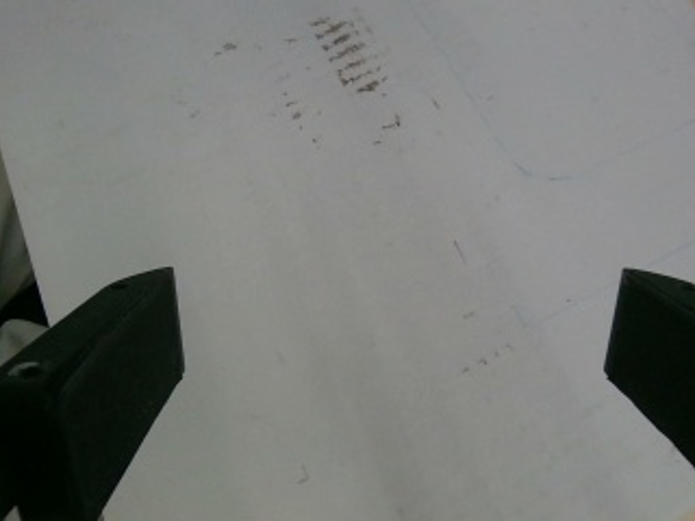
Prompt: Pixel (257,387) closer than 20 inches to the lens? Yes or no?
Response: Yes.

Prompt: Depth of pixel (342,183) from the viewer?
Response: Roughly 302 millimetres from the viewpoint.

